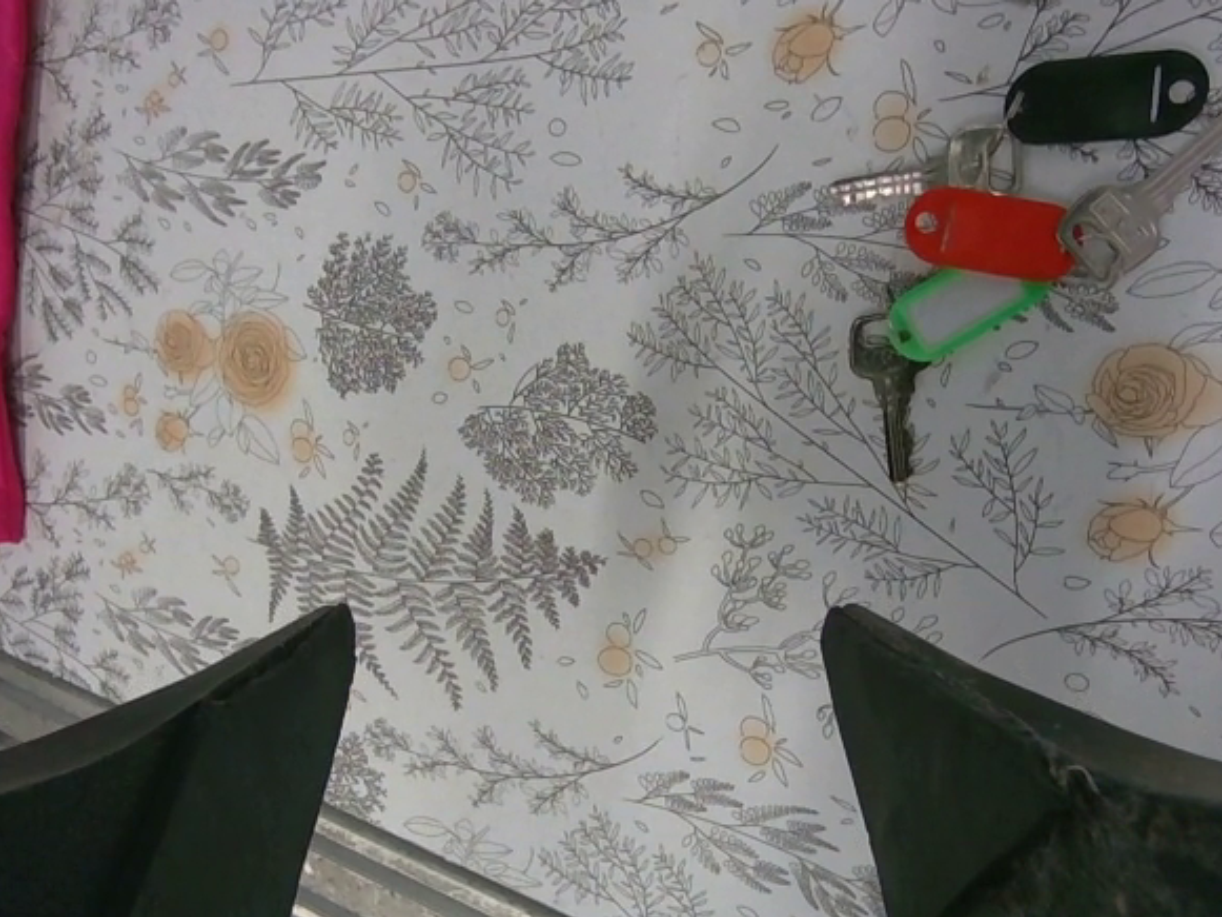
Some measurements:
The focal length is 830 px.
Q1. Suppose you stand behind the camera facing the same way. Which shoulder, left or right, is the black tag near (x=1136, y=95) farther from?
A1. Left.

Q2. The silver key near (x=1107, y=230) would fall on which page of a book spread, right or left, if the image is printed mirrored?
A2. Left.

